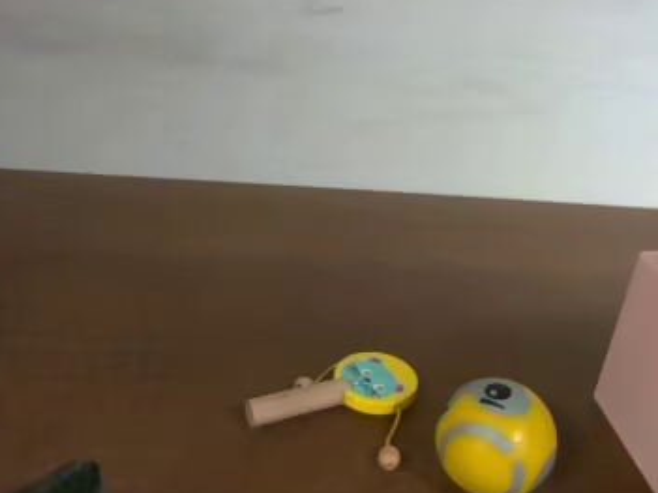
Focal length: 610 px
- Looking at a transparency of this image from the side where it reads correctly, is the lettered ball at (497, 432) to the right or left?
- right
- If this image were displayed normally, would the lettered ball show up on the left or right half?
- right
